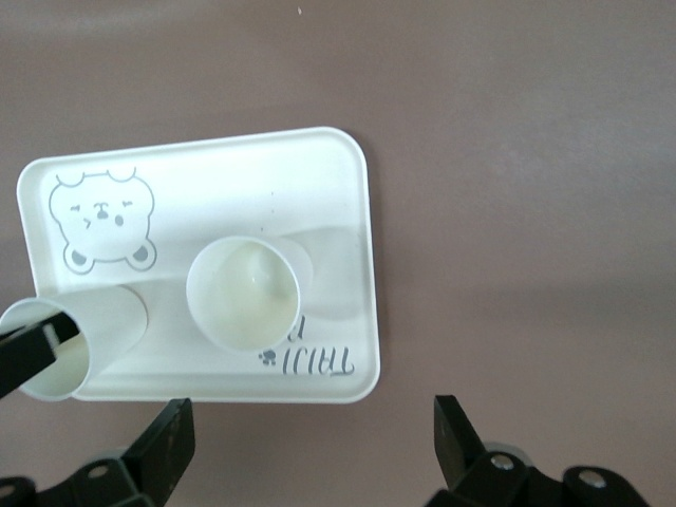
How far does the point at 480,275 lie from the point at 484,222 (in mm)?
41

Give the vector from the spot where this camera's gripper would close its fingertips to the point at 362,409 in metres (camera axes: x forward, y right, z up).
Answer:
(0.181, 0.030, -0.070)

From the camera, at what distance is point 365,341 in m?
0.334

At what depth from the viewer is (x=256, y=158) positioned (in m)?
0.325

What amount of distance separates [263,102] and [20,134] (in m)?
0.226

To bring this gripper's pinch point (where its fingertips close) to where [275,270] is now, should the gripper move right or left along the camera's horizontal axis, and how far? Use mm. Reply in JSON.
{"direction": "left", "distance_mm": 43}

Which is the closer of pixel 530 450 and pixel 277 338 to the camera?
pixel 277 338

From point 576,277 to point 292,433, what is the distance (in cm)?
26.6

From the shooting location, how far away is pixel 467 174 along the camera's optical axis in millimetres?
304

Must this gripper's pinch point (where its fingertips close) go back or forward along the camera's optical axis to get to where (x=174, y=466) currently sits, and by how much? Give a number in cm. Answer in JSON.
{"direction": "back", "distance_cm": 3.2}

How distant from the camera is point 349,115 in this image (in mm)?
312

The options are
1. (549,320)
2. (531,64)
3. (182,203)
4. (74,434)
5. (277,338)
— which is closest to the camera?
(277,338)

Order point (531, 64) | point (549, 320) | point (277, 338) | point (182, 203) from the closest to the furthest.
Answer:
1. point (277, 338)
2. point (531, 64)
3. point (549, 320)
4. point (182, 203)

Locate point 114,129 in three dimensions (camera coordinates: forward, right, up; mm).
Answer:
(343, -191, 107)

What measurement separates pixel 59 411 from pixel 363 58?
428mm

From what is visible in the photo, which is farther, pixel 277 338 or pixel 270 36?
pixel 270 36

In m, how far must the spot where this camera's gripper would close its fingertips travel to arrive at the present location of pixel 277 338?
0.104

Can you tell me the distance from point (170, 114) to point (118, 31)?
79 mm

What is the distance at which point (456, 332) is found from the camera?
1.059ft

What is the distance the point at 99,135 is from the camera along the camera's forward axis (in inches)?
13.64

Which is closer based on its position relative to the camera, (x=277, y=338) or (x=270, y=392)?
(x=277, y=338)

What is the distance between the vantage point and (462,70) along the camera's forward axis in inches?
11.59

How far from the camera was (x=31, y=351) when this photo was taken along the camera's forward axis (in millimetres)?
268

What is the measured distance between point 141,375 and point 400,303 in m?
0.247

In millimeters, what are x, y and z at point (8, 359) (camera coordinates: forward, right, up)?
(254, -208, -66)

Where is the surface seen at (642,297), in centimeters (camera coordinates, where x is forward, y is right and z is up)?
(29.7, 22.2, -3.1)

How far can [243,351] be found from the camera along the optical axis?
0.260 meters
